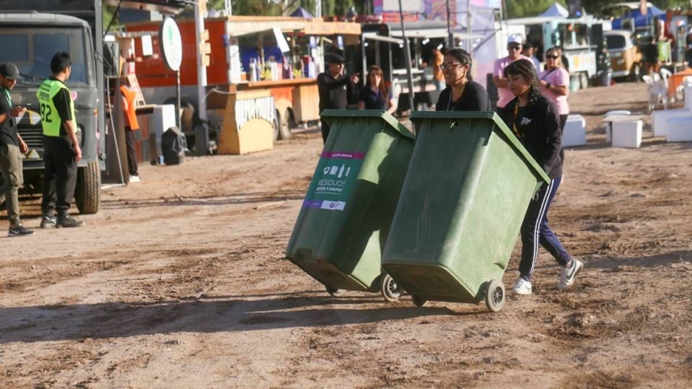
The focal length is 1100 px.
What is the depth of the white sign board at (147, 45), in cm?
2093.8
